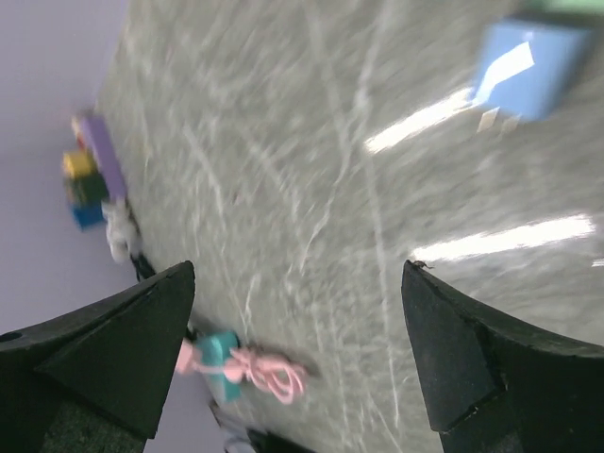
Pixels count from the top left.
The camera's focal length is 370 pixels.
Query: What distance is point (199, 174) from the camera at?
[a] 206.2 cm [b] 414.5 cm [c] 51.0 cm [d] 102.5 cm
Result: [c] 51.0 cm
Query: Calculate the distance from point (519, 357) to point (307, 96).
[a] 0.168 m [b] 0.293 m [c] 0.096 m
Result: [b] 0.293 m
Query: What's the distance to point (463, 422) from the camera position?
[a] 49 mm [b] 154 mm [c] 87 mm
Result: [c] 87 mm
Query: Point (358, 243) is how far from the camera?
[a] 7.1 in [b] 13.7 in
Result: [b] 13.7 in
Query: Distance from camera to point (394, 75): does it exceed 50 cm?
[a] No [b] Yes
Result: [a] No
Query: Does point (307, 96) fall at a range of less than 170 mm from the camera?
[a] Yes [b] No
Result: [b] No
